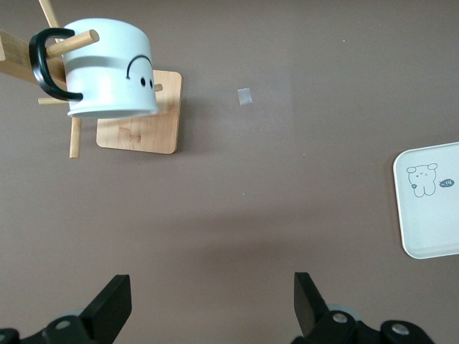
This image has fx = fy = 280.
how much sideways and how much vertical for the gripper to target the cup
left: 0.105 metres, up: 0.151 metres
Determine the axial distance between the fingertips and the cup.
0.110 metres
